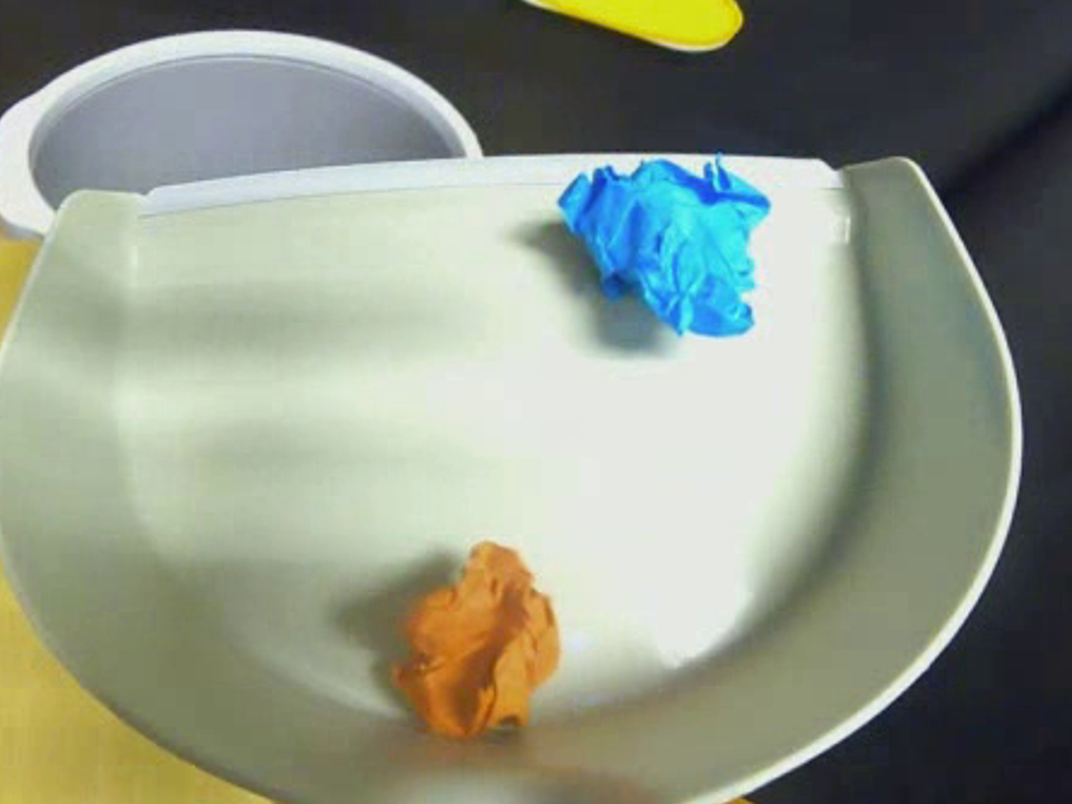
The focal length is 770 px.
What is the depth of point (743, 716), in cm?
12.3
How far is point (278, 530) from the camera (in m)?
0.16
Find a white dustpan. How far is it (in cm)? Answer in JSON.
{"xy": [309, 451], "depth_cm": 16.5}
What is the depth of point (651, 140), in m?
0.53
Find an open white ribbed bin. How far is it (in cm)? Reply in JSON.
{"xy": [167, 123], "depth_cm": 38.7}
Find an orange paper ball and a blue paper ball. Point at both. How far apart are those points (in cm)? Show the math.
Orange paper ball: at (480, 643), depth ~ 14.1 cm
Blue paper ball: at (673, 239), depth ~ 15.5 cm
Offset across the image ~ 10.0 cm
Depth offset = 15.5 - 14.1 = 1.4 cm
Straight-line distance = sqrt(offset across the image**2 + depth offset**2) = sqrt(10.0**2 + 1.4**2) = 10.1 cm
